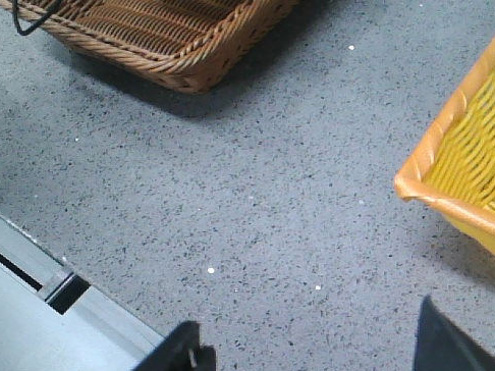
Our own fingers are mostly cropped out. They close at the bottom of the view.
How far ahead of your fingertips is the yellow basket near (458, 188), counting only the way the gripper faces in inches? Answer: About 7.2 inches
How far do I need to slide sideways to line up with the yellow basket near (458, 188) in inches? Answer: Right: 3.4 inches
